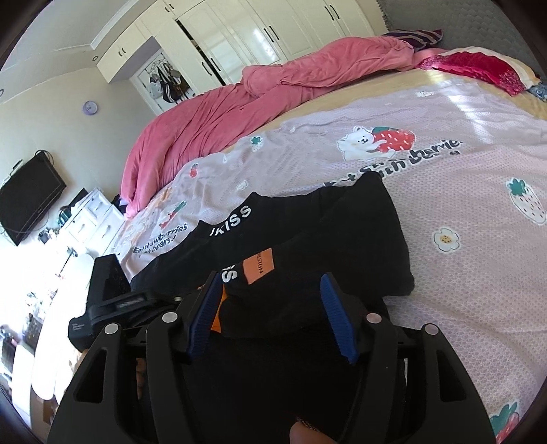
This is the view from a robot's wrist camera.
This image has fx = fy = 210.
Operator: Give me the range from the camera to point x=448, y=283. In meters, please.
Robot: 0.129 meters.
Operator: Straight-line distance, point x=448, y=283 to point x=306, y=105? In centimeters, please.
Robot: 91.4 centimeters.
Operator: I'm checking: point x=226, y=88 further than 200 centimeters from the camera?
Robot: No.
